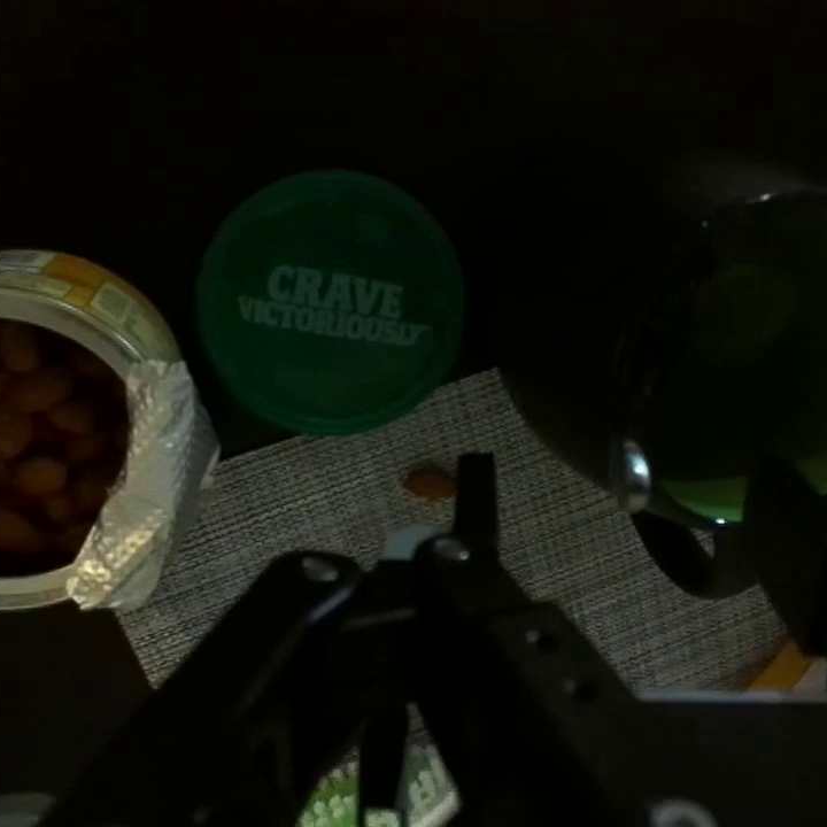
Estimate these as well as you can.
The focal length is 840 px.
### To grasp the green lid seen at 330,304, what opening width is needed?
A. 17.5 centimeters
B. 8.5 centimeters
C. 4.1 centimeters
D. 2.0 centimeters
B.

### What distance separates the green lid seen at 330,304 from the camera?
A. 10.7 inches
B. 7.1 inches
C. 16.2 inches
A.

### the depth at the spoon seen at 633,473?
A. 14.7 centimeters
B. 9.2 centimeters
A.

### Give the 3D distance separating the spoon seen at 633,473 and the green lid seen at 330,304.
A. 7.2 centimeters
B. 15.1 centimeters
B.

